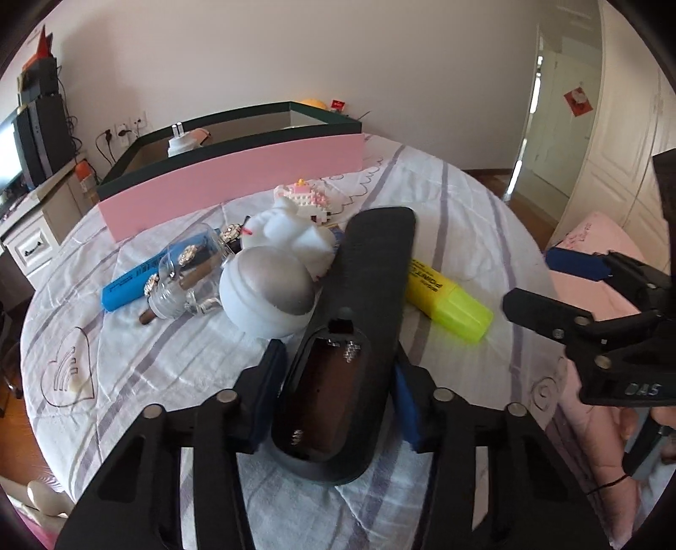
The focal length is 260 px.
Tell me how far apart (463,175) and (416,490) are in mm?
333

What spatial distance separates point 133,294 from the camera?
13.5 cm

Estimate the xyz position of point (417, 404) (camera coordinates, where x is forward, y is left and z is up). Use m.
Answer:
(0.071, -0.027, -0.039)

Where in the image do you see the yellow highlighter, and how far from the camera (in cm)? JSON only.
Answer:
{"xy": [448, 301], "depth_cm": 12.8}

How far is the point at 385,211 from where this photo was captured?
6.04 inches

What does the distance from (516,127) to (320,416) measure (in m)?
3.360

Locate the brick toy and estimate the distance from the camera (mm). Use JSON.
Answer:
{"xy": [309, 199], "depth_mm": 185}

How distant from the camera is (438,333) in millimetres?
128

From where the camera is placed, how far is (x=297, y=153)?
0.233 metres

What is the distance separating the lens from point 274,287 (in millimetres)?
105

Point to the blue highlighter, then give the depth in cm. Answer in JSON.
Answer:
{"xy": [127, 284], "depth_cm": 13.3}

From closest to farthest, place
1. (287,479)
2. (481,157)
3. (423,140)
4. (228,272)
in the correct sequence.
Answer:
(287,479) → (228,272) → (423,140) → (481,157)

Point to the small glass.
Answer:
(186, 275)

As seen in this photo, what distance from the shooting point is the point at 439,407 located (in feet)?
0.221

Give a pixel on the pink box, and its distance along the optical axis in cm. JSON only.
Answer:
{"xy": [237, 178], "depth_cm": 22.0}

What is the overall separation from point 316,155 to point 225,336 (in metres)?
0.199

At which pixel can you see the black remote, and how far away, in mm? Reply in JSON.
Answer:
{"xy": [363, 296], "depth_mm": 113}

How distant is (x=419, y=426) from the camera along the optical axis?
0.210 ft

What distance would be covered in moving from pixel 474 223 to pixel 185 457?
260 millimetres

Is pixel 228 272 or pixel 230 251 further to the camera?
pixel 230 251

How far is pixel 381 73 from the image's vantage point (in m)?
1.194

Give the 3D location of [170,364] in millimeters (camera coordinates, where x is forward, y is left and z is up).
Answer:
(110, 83, -44)

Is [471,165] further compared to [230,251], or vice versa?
[471,165]
